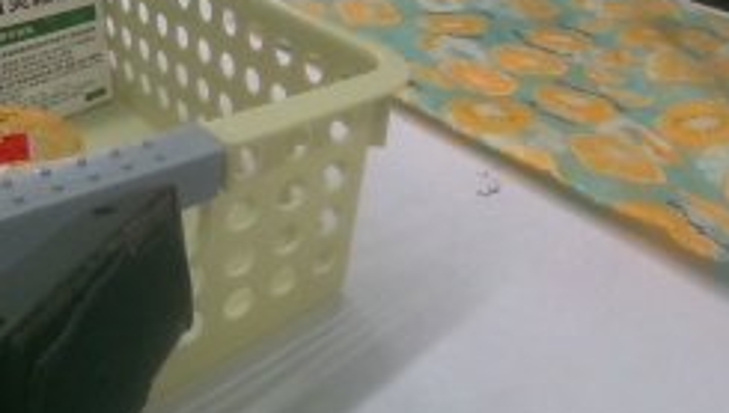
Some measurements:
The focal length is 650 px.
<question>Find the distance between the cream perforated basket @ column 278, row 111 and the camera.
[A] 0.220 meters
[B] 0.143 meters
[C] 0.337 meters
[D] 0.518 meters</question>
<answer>[B]</answer>
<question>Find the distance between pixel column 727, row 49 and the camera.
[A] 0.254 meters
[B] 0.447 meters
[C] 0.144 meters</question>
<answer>[B]</answer>
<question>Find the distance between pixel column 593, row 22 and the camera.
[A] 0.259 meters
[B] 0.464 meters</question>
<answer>[B]</answer>
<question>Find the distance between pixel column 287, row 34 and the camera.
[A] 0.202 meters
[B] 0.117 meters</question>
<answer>[A]</answer>
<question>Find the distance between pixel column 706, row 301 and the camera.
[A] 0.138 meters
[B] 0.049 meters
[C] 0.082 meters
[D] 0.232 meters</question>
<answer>[D]</answer>
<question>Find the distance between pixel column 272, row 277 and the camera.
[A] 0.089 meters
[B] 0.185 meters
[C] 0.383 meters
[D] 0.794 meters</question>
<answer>[B]</answer>
